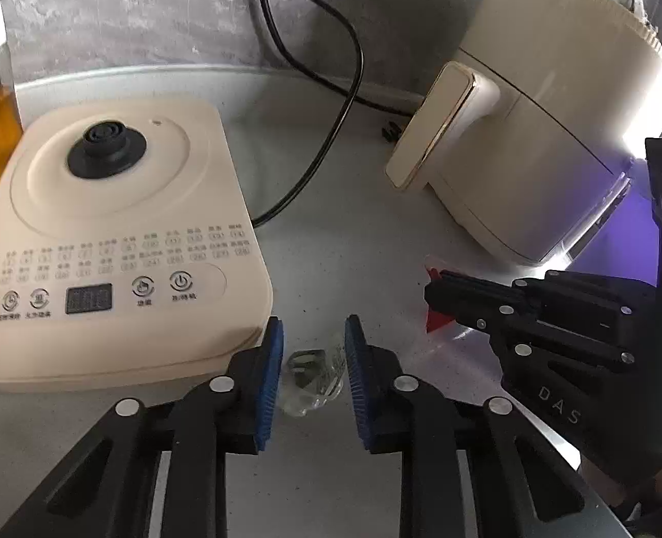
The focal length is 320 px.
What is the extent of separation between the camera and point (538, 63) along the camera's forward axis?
0.513 ft

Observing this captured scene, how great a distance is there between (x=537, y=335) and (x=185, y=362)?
0.138 metres

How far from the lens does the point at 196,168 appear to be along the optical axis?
17.2 cm

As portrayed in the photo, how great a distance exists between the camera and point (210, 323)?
0.122 meters

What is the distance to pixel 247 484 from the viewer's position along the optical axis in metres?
0.110

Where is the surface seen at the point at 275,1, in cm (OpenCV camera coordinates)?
(-4.3, -22.3, 18.9)

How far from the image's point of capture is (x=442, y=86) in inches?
7.15

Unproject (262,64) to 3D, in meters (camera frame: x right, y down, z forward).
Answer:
(-0.060, -0.186, 0.237)

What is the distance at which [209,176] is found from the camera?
171mm

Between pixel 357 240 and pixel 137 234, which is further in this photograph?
pixel 357 240

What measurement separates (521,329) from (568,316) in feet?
0.152

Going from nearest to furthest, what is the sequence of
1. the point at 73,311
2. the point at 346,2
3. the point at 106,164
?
the point at 73,311 → the point at 106,164 → the point at 346,2

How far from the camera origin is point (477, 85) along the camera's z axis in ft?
0.537

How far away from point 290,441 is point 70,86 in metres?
0.306

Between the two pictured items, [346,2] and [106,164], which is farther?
[346,2]

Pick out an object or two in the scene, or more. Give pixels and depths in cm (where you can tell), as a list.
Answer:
- clear plastic scrap (312, 377)
- grey counter (337, 237): 21.4 cm

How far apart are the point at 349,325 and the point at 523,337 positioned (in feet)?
0.234

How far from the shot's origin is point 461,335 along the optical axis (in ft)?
0.654
